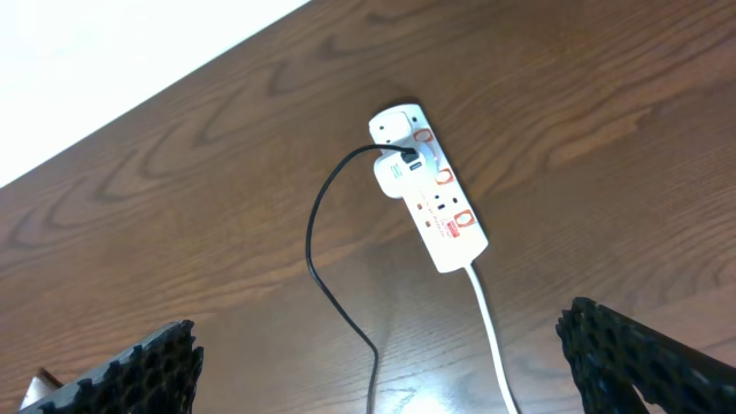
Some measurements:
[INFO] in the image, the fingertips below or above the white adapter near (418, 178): below
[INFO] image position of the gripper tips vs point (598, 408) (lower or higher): higher
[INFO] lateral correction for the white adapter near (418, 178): right
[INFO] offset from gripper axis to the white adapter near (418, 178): right 56 millimeters, down 73 millimeters
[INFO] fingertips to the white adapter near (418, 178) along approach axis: 315 millimeters
